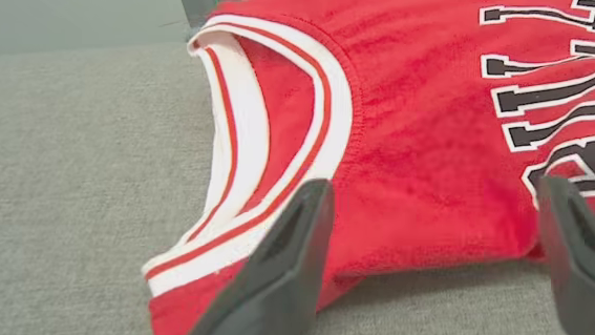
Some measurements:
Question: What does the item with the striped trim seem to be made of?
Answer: Soft knitted fabric

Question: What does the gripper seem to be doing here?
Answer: It seems to be handling a piece of clothing, perhaps to fold or move it.

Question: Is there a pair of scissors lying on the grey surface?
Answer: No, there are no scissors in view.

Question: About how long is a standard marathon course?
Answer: A standard marathon course is about 42.2 kilometres long.

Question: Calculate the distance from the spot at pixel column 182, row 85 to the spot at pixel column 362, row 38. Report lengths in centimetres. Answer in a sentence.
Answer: As the crow flies, the spot at pixel column 182, row 85 to the spot at pixel column 362, row 38 is 13.3 centimeters.

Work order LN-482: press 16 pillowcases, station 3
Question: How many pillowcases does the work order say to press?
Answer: The work order says to press 16 pillowcases.

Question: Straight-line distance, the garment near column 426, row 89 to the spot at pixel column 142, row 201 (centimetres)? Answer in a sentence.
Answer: Between the garment near column 426, row 89 and the spot at pixel column 142, row 201, the distance is 13.6 centimeters.

